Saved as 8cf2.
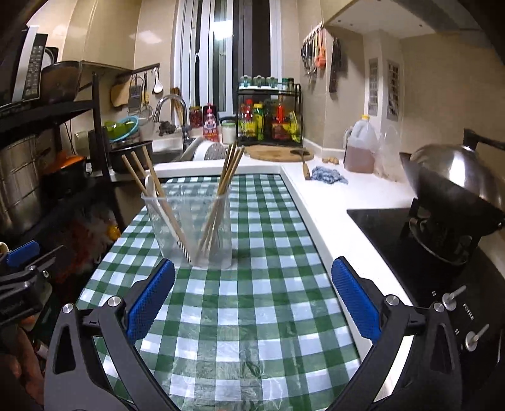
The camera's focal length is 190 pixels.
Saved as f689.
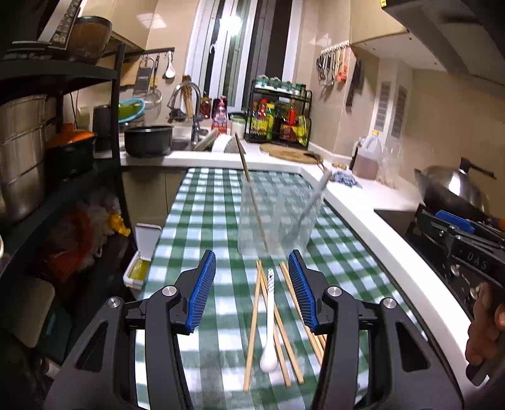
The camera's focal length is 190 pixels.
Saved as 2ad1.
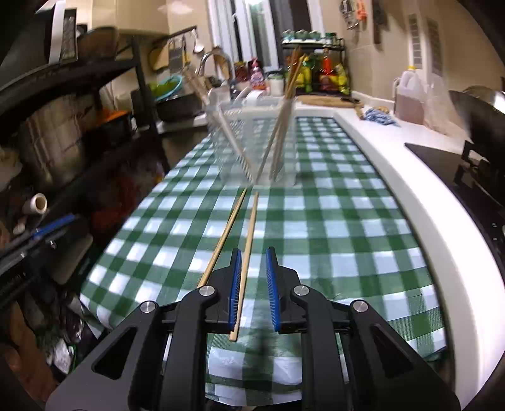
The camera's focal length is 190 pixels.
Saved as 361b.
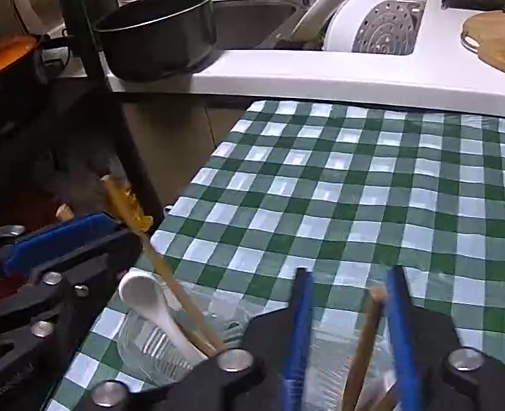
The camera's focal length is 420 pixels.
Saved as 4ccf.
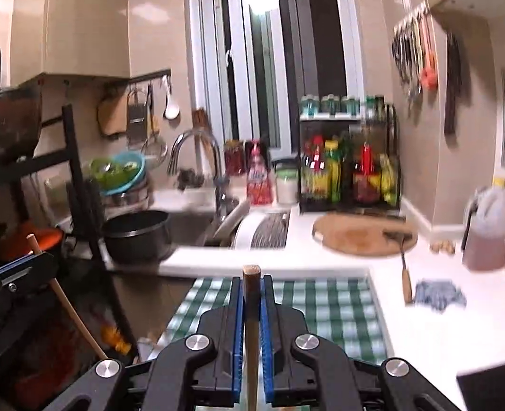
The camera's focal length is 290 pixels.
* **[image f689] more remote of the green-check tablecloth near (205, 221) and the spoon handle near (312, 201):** The green-check tablecloth.
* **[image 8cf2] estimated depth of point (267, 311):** 27.1 centimeters.
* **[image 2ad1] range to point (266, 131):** 29.1 centimeters.
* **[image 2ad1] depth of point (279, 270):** 9.8 centimeters.
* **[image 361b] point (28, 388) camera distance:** 10.8 centimeters.
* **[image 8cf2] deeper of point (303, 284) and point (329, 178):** Point (329, 178).
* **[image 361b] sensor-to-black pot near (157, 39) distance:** 63.3 centimeters.
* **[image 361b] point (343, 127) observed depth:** 59.2 centimeters.
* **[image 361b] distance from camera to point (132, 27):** 60.6 centimeters.
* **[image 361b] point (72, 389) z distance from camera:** 36.9 centimeters.
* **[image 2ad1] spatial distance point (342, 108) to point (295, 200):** 62.7 centimeters.
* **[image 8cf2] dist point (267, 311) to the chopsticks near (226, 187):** 20.2 centimeters.
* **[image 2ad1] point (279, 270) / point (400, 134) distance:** 56.6 centimeters.
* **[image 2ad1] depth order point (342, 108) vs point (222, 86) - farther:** Point (222, 86).
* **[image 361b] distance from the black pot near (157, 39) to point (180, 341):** 52.9 centimeters.
